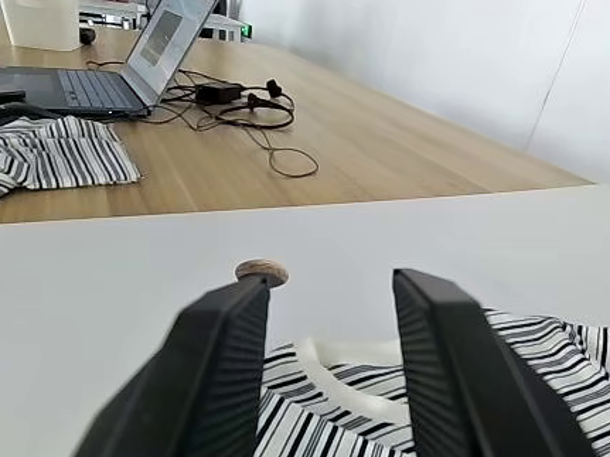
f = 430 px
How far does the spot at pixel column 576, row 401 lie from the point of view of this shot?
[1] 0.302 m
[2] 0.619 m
1
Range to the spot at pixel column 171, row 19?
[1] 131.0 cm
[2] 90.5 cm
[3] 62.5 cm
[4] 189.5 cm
2
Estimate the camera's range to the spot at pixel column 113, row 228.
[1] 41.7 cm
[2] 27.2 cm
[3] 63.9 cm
1
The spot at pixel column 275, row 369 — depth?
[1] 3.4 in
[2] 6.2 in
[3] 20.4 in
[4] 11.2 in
4
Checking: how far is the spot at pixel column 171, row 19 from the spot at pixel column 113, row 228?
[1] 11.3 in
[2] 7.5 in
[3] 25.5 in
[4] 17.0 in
3
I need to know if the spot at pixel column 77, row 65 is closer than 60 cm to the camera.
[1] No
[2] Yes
1
